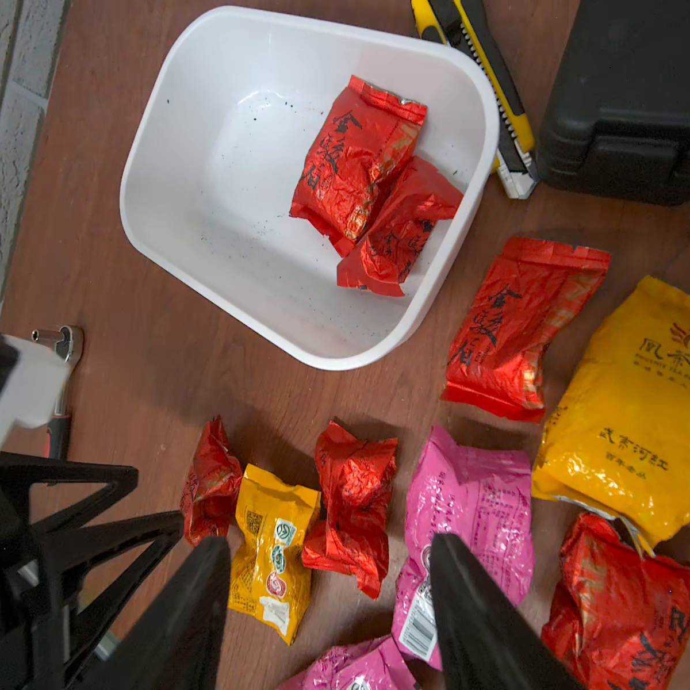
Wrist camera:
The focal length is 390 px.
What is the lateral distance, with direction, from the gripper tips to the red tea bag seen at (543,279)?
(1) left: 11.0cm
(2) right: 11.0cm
2
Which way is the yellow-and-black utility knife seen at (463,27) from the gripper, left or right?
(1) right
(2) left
1
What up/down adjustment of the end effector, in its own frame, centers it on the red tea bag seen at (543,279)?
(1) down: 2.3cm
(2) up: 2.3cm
2
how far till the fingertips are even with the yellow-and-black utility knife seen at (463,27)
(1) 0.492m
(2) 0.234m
2
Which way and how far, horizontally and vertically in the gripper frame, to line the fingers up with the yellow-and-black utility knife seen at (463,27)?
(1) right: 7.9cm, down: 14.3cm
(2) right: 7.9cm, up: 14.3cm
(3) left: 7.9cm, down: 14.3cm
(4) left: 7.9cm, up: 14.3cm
2
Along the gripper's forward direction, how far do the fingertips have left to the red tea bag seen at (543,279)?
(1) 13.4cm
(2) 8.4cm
1
